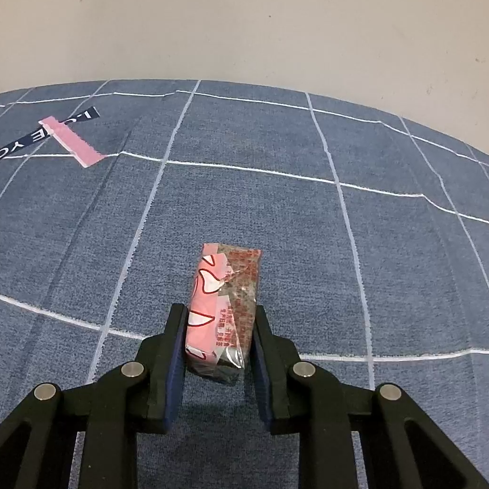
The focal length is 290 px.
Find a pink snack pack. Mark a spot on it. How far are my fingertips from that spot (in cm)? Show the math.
Where the fingertips would meet: at (219, 320), depth ≈ 12.9 cm
Pink snack pack: at (224, 295), depth ≈ 10.6 cm
Forward = object depth - fingertip depth = 10.6 - 12.9 = -2.3 cm
Right of the fingertips ≈ 0.1 cm
Down from the fingertips ≈ -1.6 cm
Total distance = √(forward² + right² + down²) = √((-2.3)² + 0.1² + (-1.6)²) = 2.8 cm
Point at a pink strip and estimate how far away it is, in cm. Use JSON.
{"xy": [87, 156], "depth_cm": 20.8}
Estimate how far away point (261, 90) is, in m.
0.300
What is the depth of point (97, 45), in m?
0.287
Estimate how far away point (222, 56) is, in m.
0.291
